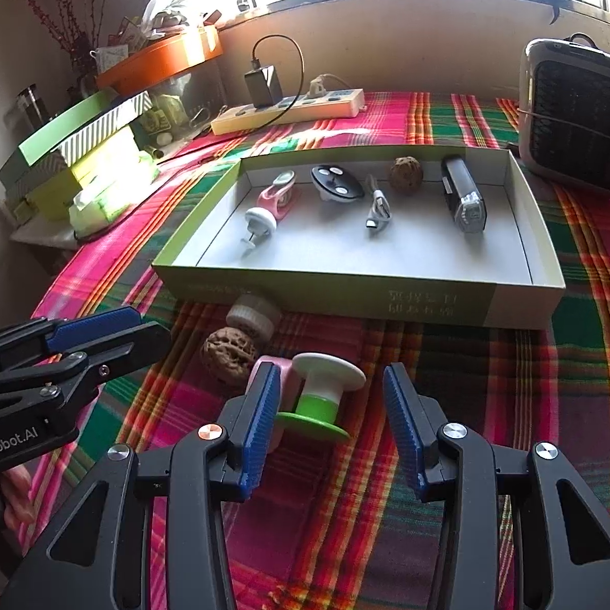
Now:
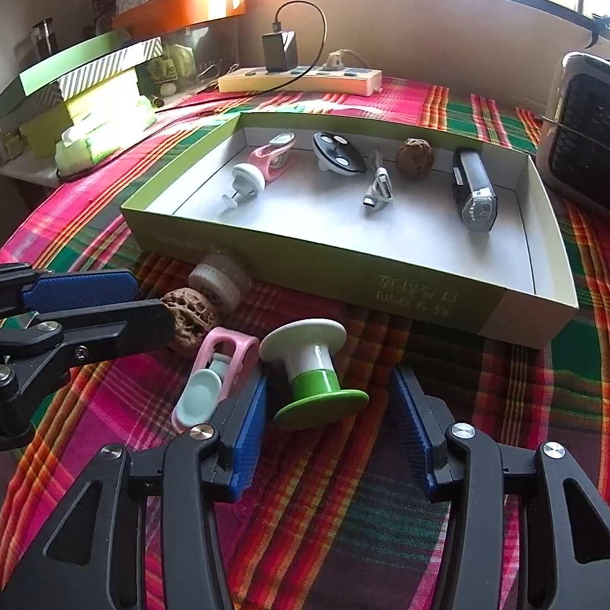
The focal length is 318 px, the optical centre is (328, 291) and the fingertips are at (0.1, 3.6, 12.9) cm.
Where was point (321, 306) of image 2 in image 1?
[345, 324]
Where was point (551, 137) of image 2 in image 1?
[528, 127]
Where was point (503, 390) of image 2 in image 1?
[512, 371]
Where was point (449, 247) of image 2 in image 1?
[447, 252]
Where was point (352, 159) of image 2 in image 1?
[350, 186]
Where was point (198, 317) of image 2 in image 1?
[241, 351]
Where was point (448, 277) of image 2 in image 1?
[445, 283]
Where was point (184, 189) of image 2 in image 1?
[203, 238]
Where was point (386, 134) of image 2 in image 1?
[376, 157]
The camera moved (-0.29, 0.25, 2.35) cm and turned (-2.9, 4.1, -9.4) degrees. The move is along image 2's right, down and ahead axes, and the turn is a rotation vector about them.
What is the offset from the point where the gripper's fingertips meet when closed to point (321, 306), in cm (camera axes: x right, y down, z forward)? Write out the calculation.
Same point in image 1: (345, 324)
Lens distortion: small
Without the rotation = (345, 324) rotated by (2.9, -4.1, 9.4) degrees = (318, 308)
Shift in x = 318 - 321 = -3 px, too small to triangulate
Depth by eye: about 14.9 cm
Right of the camera = (x - centre x) * depth / focal length = (321 - 328) * 14.9 / 318 = -0.3 cm
Down from the camera = (y - centre y) * depth / focal length = (306 - 291) * 14.9 / 318 = 0.7 cm
Offset = (right, down, depth) - fingertips = (-0.3, 0.7, 14.9) - (0.1, 3.6, 12.9) = (-0.4, -2.9, 2.0) cm
Between the fingers? no
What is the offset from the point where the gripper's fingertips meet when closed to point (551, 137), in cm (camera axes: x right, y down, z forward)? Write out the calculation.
Same point in image 1: (528, 127)
Lens distortion: too large to triangulate
Depth by eye: about 18.5 cm
Right of the camera: about 17.8 cm
Down from the camera: about -12.3 cm
Offset = (right, down, depth) - fingertips = (17.8, -12.3, 18.5) - (0.1, 3.6, 12.9) = (17.7, -15.9, 5.6) cm
Between the fingers? no
